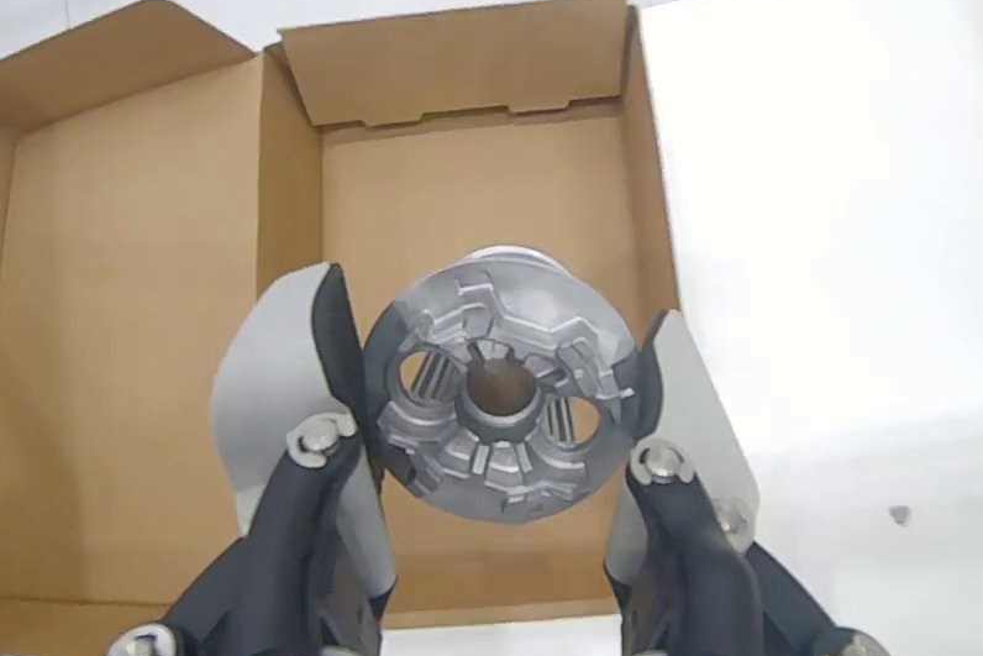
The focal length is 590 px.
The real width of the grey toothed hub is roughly 6 cm.
